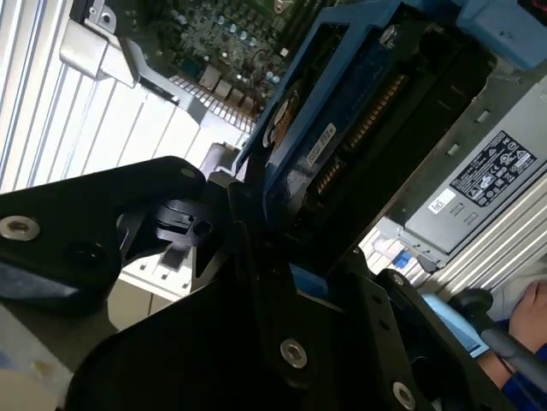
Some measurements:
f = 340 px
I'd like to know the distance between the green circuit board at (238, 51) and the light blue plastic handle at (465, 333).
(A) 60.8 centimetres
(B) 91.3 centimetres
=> A
